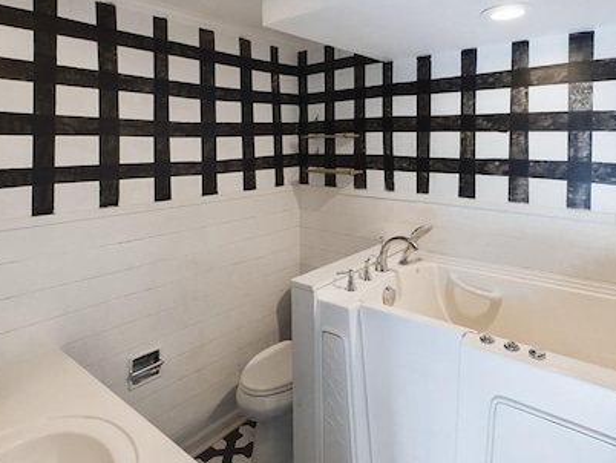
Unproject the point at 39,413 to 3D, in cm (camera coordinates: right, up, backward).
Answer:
(-81, -56, -143)

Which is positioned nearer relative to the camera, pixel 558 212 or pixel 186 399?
pixel 558 212

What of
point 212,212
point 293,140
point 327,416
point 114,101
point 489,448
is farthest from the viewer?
point 293,140

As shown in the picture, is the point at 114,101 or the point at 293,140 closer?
the point at 114,101

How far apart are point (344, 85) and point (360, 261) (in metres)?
1.16

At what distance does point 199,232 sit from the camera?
98.4 inches

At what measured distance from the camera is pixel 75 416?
139 centimetres

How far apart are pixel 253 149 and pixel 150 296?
40.6 inches

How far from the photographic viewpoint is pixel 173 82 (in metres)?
2.37

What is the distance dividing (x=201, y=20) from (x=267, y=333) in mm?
1758

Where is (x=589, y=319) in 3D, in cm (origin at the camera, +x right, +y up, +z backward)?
(124, -39, -187)

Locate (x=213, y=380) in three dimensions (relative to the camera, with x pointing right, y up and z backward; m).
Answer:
(-0.52, -0.85, -2.59)

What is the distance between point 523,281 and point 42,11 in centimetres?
227

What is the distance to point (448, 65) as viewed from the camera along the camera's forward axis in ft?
7.81

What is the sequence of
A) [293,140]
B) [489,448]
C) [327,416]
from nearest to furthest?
[489,448] < [327,416] < [293,140]

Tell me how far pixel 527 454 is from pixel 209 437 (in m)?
1.86

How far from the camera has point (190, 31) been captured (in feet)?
8.05

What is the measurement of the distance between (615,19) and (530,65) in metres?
0.37

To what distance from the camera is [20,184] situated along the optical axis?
1.87 metres

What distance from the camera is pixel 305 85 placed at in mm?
3061

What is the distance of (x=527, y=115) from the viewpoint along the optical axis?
6.90ft

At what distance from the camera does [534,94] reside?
2.08 metres

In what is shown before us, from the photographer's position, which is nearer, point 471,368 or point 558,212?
point 471,368
